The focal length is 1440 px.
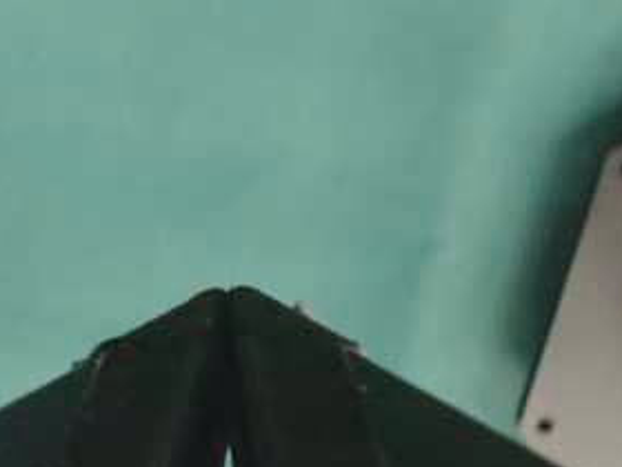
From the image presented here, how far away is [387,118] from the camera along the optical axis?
39.1cm

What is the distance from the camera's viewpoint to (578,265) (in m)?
0.385

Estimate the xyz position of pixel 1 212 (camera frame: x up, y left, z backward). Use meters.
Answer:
(0.006, 0.087, -0.404)

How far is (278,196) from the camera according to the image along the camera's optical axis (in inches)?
15.77

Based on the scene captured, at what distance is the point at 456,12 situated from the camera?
0.379 metres

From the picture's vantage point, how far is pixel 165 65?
0.386 meters

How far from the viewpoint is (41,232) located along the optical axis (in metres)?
0.407

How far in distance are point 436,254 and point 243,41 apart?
0.081 meters

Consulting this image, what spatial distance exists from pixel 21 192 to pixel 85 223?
0.065 ft

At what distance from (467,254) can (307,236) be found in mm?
45

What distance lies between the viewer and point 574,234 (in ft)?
1.319

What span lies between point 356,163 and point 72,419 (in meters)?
0.299

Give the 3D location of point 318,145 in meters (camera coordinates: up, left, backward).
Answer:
(0.024, -0.002, -0.394)

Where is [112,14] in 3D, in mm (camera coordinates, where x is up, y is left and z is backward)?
(58, 52, -381)

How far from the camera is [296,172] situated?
0.397 metres

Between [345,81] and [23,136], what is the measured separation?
0.294ft

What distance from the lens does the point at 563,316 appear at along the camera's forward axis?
0.391 m

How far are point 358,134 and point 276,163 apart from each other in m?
0.024
